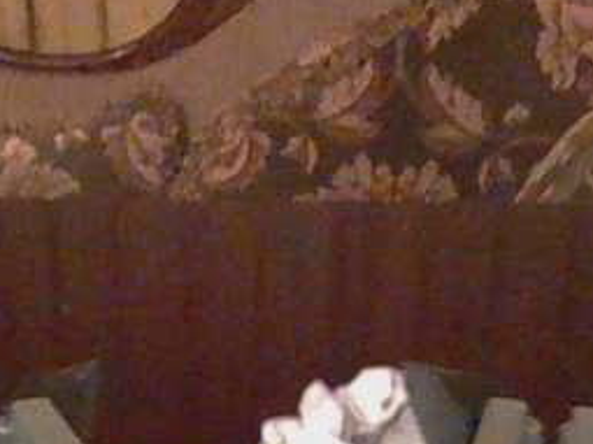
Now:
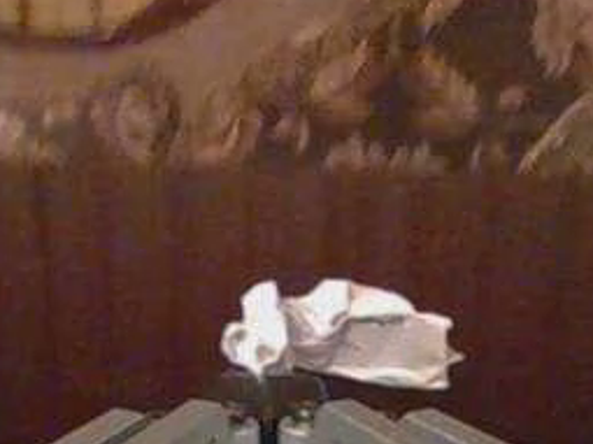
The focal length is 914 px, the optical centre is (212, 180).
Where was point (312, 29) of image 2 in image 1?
[319, 49]
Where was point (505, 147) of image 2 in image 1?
[512, 165]
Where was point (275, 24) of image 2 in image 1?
[282, 44]
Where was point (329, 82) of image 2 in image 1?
[335, 102]
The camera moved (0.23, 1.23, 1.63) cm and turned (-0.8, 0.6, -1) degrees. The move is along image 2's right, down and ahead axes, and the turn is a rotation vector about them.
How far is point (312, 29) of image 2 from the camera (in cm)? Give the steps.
In image 1: (319, 49)
Lens distortion: small
Corrected for the turn = (319, 49) rotated by (0.8, -0.6, 1) degrees = (312, 38)
Shift in y = 38 − 29 = 9 px, too small to triangulate
Depth by eye ≈ 141.5 cm
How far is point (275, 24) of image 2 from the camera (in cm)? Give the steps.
In image 1: (282, 44)
Lens distortion: small
Corrected for the turn = (282, 44) rotated by (0.8, -0.6, 1) degrees = (275, 32)
Shift in y = 32 − 24 = 8 px, too small to triangulate
Depth by eye ≈ 155.4 cm
